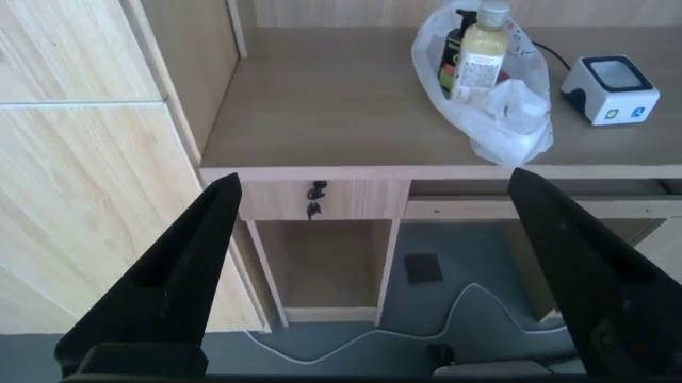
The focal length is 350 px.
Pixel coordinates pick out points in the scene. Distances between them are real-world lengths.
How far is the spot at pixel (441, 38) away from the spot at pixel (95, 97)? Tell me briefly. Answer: Somewhere around 0.500m.
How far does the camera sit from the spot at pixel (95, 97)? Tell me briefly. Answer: About 0.392m.
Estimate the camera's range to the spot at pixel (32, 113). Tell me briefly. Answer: Somewhere near 0.404m.
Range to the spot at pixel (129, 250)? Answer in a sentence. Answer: The camera is 0.607m from the spot at pixel (129, 250).
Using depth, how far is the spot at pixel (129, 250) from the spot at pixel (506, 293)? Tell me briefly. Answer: 0.973m
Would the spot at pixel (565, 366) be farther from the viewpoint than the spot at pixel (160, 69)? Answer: yes
